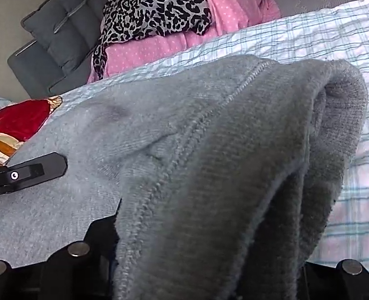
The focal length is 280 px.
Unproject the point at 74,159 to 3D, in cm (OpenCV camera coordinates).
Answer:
(-7.4, 0.7, 17.9)

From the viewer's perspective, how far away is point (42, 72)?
1363mm

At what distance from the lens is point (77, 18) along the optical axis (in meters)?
1.457

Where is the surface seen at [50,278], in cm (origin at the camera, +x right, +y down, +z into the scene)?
(-3.7, 3.8, 6.7)

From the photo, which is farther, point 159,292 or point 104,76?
point 104,76

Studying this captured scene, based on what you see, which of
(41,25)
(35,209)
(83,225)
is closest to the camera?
(83,225)

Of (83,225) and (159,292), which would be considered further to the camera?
(83,225)

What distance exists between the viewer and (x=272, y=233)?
7.2cm

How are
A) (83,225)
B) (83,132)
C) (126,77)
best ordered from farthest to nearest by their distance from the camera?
(126,77) > (83,132) > (83,225)

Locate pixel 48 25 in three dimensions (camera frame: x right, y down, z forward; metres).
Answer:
(-0.729, -0.652, 1.256)

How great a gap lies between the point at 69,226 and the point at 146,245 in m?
0.088

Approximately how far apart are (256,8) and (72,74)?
3.354ft

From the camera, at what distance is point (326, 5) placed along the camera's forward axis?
105.1 centimetres

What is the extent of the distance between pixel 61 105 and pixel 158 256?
84.3cm

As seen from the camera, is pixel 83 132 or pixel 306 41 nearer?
pixel 83 132

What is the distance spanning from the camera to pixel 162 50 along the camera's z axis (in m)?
1.008

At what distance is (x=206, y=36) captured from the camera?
3.173 feet

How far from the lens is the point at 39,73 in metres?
1.354

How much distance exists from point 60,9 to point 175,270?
1.674 metres

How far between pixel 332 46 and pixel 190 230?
17.36 inches

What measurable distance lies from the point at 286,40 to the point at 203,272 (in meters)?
0.504

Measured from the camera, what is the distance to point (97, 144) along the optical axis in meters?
0.169

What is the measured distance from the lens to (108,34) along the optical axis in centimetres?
106.7
